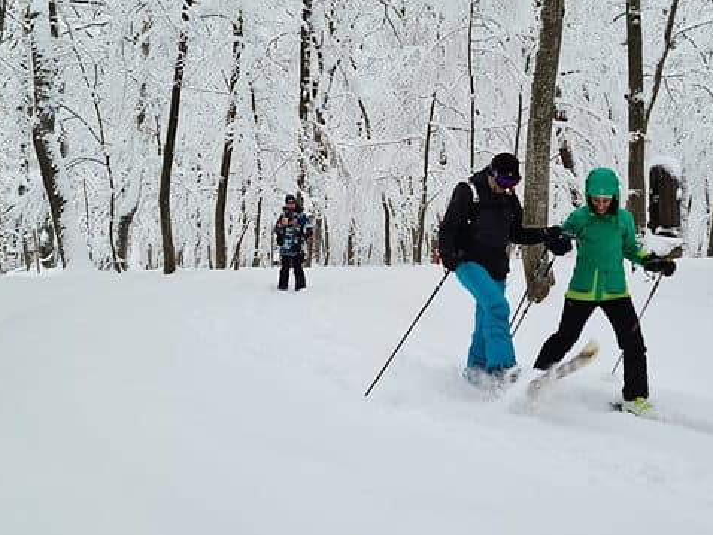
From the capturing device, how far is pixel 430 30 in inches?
879

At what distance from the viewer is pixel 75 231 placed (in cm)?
1657

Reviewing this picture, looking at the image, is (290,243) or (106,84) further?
(106,84)

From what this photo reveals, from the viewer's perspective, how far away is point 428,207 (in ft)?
87.8

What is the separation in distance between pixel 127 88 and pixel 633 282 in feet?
44.8

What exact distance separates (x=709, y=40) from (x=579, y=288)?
657 inches

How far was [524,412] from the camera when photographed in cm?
495

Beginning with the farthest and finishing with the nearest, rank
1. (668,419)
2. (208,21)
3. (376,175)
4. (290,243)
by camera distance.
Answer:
(376,175) > (208,21) > (290,243) > (668,419)

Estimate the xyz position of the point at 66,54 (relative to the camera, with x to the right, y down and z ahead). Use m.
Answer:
(-6.41, -4.76, 16.74)

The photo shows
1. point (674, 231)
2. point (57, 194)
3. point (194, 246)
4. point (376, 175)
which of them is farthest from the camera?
point (194, 246)

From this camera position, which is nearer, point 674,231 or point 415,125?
point 674,231

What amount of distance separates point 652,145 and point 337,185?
9.97 meters

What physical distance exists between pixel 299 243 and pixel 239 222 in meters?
21.8

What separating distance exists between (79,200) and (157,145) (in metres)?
10.8

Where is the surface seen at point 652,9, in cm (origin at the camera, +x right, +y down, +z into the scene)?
(645, -562, 1523)

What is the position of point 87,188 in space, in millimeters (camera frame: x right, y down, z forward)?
(-11292, -3378, 31936)

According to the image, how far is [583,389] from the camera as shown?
218 inches

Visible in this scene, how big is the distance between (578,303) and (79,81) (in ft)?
62.6

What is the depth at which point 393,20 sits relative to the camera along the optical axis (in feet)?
72.5

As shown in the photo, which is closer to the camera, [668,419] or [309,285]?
[668,419]

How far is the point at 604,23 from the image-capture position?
627 inches

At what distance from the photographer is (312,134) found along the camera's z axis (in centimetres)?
1875

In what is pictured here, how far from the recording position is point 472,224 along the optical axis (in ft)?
18.5
